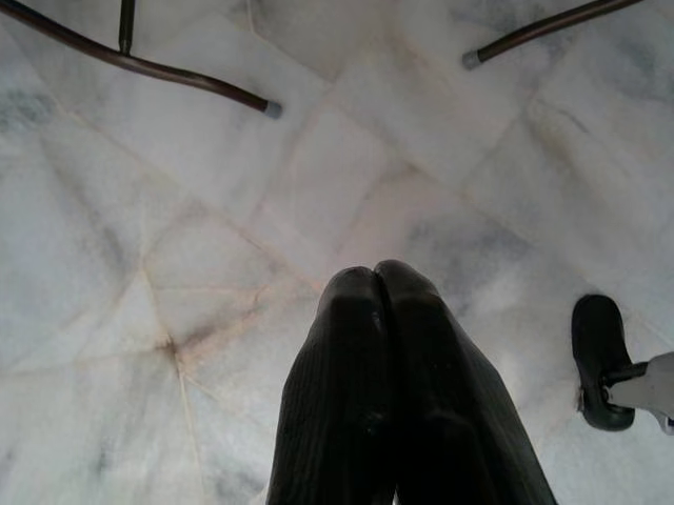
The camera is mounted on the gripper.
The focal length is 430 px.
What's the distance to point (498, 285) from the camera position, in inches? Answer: Point (498, 285) sits about 26 inches away.
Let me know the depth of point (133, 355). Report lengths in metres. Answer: Roughly 0.70 metres.
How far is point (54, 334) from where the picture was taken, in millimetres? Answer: About 719 millimetres from the camera.
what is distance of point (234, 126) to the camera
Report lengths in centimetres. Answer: 73 centimetres.
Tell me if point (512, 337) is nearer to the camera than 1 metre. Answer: yes
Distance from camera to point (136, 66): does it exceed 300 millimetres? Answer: yes
